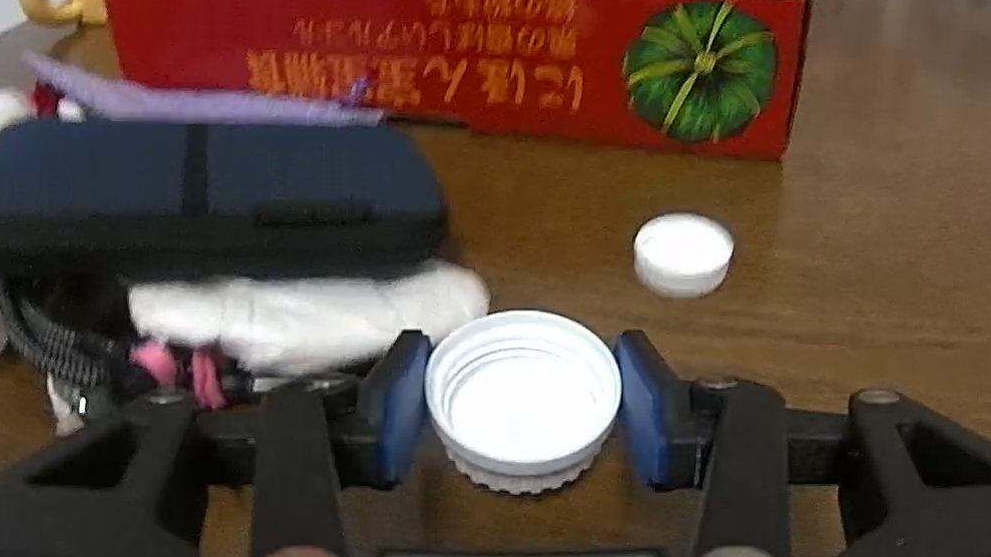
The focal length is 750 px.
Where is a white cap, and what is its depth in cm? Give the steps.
Pixel: (679, 253)
Edges: (634, 256), (732, 256)
Span in the image = 732 - 634 = 98 px
True span ~ 3.0 cm
Distance = focal length * true span / span in the image = 750 * 3.0 / 98 = 23.0 cm
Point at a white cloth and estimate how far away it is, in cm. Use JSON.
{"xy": [312, 324], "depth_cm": 17.4}
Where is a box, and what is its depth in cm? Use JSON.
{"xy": [496, 13], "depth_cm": 28.2}
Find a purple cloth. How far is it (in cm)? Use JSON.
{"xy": [91, 95], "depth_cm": 25.1}
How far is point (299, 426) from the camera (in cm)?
8.3
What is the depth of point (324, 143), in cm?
21.4
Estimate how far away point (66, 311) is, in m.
0.168
